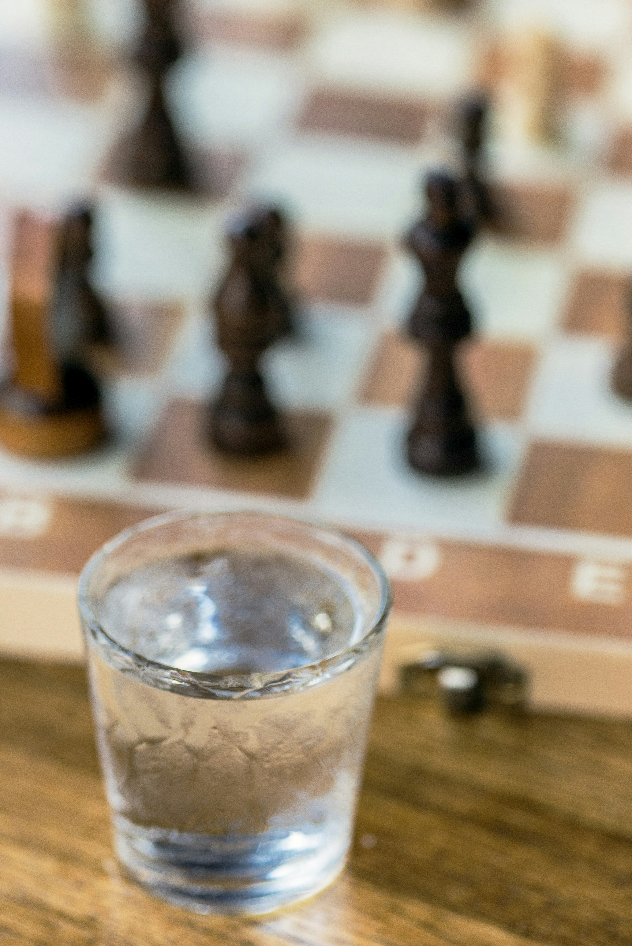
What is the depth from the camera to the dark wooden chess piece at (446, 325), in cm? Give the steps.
Opposite edges: (433, 174), (443, 475)
Real size across the line of sight ≈ 6.4 cm
Size in pixels = √((443 - 433)² + (475 - 174)²) = 301 px
Focal length ≈ 3190 px
Distance from the camera = focal length · real size / size in pixels = 3190 · 6.4 / 301 = 67.8 cm
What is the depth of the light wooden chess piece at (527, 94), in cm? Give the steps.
Opposite edges: (533, 30), (531, 142)
Real size across the line of sight ≈ 2.9 cm
Size in pixels = √((533 - 531)² + (142 - 30)²) = 112 px
Distance from the camera = focal length · real size / size in pixels = 3190 · 2.9 / 112 = 82.6 cm
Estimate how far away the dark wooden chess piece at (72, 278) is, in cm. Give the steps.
Opposite edges: (64, 219), (84, 350)
Real size across the line of sight ≈ 2.9 cm
Size in pixels = √((84 - 64)² + (350 - 219)²) = 133 px
Distance from the camera = focal length · real size / size in pixels = 3190 · 2.9 / 133 = 69.6 cm
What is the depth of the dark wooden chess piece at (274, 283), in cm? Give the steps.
Opposite edges: (272, 209), (283, 337)
Real size across the line of sight ≈ 2.8 cm
Size in pixels = √((283 - 272)² + (337 - 209)²) = 128 px
Distance from the camera = focal length · real size / size in pixels = 3190 · 2.8 / 128 = 69.8 cm
